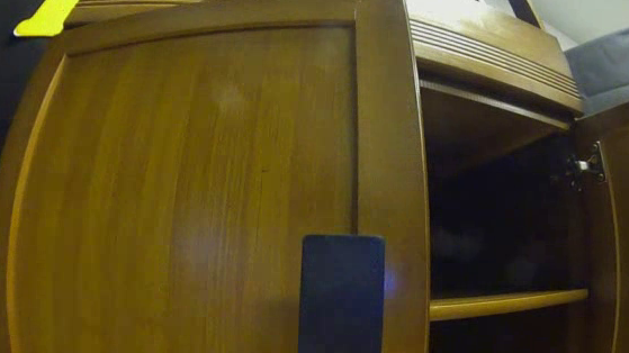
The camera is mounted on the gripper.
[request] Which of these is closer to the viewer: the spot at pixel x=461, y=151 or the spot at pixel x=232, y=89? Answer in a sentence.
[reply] Of the spot at pixel x=461, y=151 and the spot at pixel x=232, y=89, the lower depth value goes to the spot at pixel x=232, y=89.
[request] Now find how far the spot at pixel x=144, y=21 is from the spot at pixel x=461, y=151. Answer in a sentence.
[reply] The actual distance between the spot at pixel x=461, y=151 and the spot at pixel x=144, y=21 is close to 42.8 cm.
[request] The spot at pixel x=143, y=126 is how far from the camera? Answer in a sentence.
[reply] The spot at pixel x=143, y=126 has a depth from the camera of 19.6 cm.
